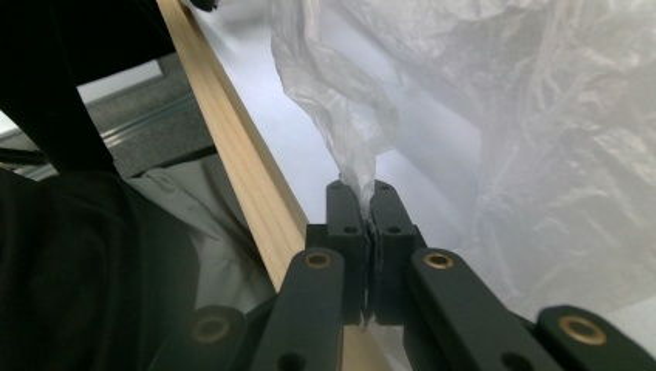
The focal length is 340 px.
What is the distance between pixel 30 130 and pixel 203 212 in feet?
0.87

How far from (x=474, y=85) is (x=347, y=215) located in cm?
12.7

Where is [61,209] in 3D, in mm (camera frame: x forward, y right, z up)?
(257, -206, -19)

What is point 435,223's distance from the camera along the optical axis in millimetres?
144

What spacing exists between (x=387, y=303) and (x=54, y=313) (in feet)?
0.72

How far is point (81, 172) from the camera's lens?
32.4cm

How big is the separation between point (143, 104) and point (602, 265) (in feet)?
5.08

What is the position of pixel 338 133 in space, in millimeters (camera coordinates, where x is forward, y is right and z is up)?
(115, 4, 18)

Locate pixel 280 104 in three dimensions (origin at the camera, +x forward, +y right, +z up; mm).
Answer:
(215, -30, 52)

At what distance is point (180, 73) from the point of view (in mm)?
1448

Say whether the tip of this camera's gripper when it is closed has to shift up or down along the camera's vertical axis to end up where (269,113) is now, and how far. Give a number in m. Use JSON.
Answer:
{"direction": "up", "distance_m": 0.051}

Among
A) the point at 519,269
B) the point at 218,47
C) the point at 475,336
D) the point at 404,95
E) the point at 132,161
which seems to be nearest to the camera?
the point at 475,336

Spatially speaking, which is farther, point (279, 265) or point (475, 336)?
point (279, 265)

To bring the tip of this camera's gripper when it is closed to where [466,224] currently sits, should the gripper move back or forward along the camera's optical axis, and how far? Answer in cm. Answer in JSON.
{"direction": "forward", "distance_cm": 2.6}

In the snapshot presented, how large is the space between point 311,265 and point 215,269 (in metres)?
0.21

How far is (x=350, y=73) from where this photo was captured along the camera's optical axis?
0.12 meters

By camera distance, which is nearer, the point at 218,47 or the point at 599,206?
the point at 599,206

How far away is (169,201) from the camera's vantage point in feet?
1.02

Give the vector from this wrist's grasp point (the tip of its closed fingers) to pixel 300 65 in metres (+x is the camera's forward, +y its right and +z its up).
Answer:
(0.019, -0.019, 0.053)

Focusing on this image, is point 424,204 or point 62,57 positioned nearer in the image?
point 424,204

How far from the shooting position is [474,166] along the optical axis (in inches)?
6.35

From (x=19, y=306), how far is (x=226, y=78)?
18.9cm

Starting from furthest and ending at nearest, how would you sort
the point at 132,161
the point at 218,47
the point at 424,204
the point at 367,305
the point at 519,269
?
the point at 132,161 > the point at 218,47 > the point at 424,204 > the point at 519,269 > the point at 367,305

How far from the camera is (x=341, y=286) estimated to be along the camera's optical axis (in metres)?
0.06

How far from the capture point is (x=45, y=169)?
1.24 m

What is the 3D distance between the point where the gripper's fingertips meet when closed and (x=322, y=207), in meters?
0.05

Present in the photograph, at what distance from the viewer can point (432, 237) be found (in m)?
0.14
